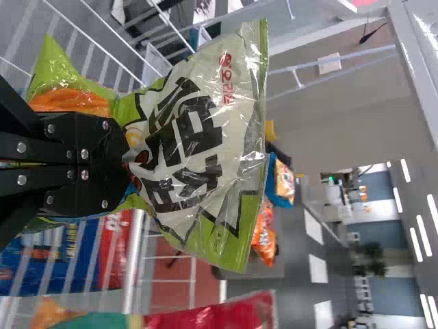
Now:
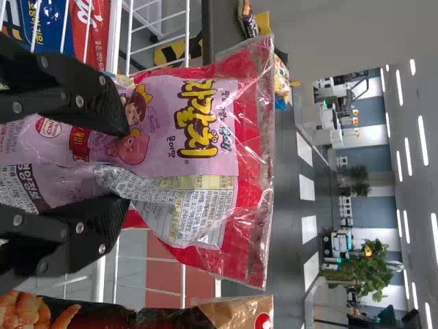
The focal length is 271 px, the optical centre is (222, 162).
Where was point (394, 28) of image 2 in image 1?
[388, 134]
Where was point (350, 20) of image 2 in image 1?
[346, 128]
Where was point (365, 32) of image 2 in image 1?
[361, 137]
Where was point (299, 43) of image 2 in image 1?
[301, 144]
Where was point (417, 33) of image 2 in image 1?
[410, 139]
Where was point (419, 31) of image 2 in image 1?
[412, 138]
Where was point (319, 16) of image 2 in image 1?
[318, 124]
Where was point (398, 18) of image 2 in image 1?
[390, 128]
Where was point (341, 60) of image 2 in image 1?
[342, 158]
